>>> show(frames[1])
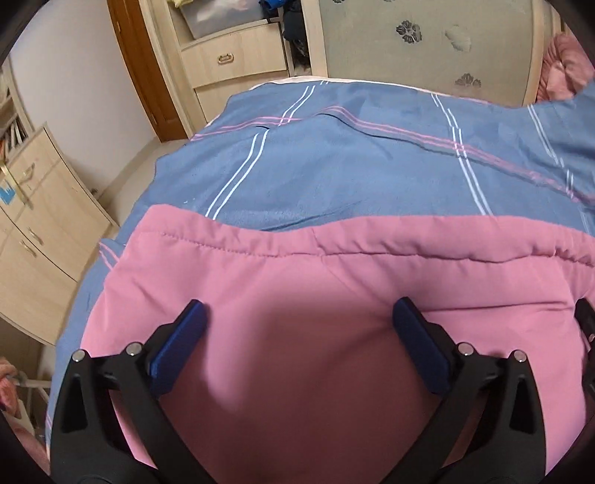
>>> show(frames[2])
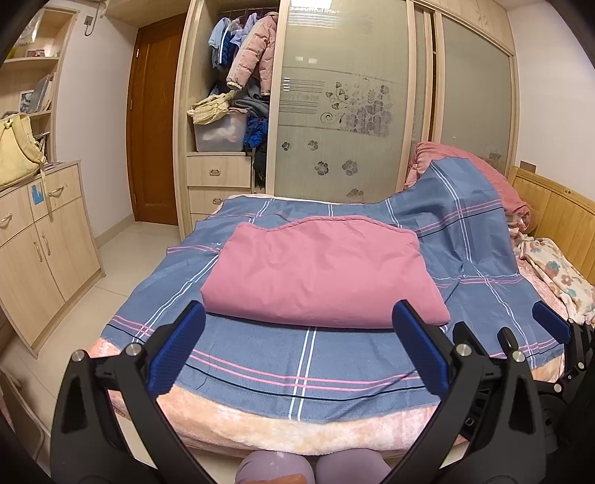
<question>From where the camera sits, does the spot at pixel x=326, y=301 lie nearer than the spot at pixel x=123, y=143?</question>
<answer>Yes.</answer>
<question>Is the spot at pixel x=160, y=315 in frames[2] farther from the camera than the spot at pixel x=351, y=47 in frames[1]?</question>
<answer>No.</answer>
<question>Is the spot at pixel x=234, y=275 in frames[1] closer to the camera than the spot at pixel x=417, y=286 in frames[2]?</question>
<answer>Yes.</answer>
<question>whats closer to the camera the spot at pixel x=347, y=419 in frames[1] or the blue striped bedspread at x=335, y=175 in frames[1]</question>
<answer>The spot at pixel x=347, y=419 in frames[1].</answer>
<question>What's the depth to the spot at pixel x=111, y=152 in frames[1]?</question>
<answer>Approximately 1159 millimetres.</answer>
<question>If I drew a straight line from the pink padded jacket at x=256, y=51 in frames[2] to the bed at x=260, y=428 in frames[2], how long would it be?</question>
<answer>Approximately 1560 millimetres.</answer>
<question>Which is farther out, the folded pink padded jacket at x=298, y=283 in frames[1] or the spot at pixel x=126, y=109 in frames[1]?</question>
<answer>The spot at pixel x=126, y=109 in frames[1].</answer>
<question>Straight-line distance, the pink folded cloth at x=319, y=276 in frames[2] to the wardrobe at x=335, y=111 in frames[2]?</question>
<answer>Approximately 1012 millimetres.</answer>
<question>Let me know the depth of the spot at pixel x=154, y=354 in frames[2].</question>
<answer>Approximately 66 millimetres.</answer>
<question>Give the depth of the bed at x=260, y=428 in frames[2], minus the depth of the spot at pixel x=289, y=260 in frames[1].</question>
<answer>106 millimetres.</answer>
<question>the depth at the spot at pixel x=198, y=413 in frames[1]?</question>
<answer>Approximately 79 millimetres.</answer>
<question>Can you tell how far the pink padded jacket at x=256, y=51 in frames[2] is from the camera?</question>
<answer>Approximately 997 millimetres.</answer>
